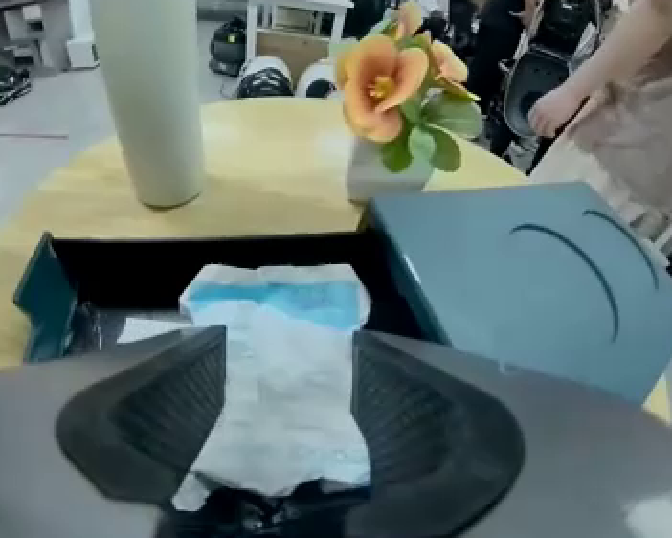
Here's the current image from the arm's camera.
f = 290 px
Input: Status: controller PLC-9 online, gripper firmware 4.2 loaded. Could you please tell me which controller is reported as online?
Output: PLC-9
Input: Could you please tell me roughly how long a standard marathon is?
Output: About 42 kilometres
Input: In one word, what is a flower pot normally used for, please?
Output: Planting
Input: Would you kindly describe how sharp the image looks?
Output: Somewhat soft and blurry
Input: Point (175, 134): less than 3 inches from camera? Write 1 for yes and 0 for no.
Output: 0
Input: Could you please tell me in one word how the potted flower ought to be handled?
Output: Gently
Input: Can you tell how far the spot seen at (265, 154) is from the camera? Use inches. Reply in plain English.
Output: I'd estimate 10.2 inches.
